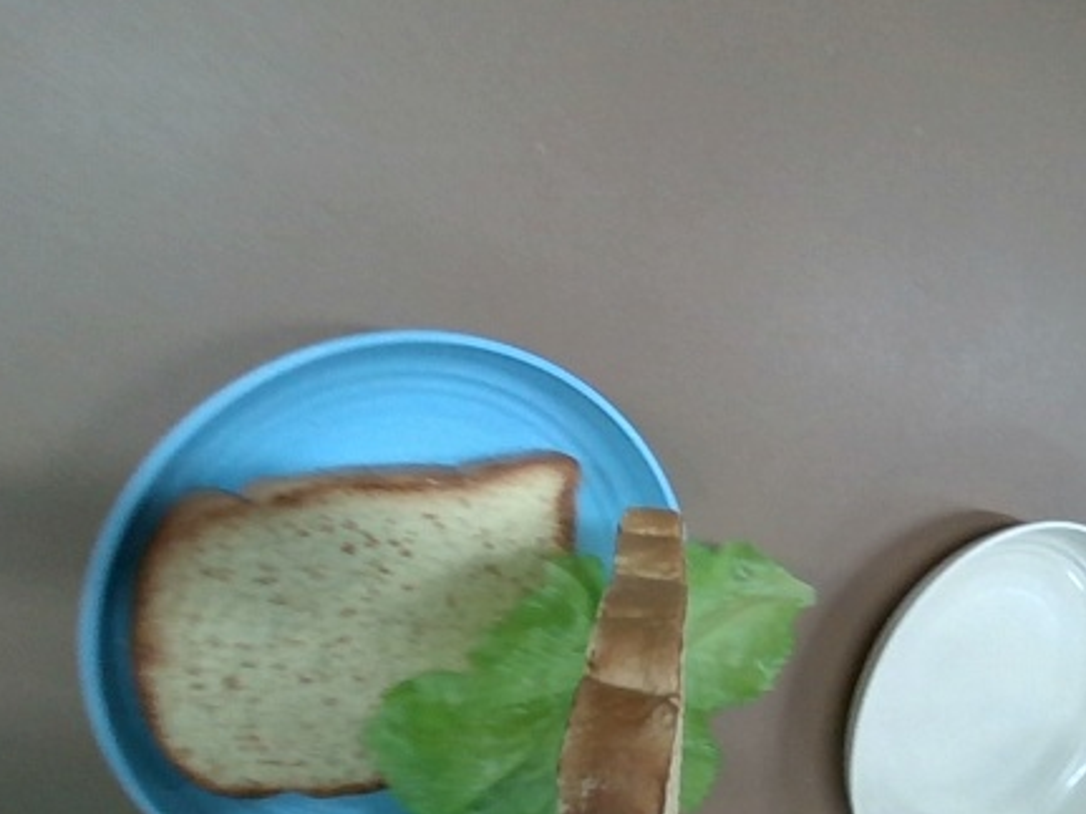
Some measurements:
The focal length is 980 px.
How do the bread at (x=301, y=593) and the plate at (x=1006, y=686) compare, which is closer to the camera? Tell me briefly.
The bread is closer.
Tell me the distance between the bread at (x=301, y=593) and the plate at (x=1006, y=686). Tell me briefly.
Around 35.3 cm.
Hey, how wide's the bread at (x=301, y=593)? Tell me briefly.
Probably around 11.3 cm.
